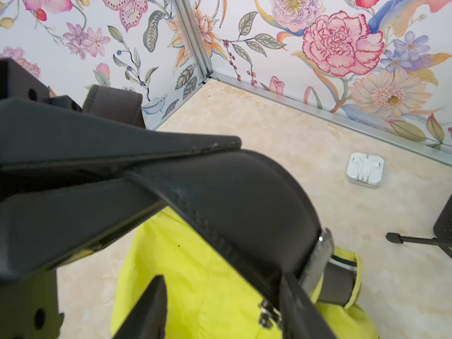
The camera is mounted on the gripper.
Query: Compute the lateral displacement of the buckle @ (320, 259) from the center of the fingertips. Round it. Spell it out.
Result: right by four centimetres
Query: If the gripper moves 2 centimetres in the direction it points, is it still short of the buckle @ (320, 259), or not?
Result: no
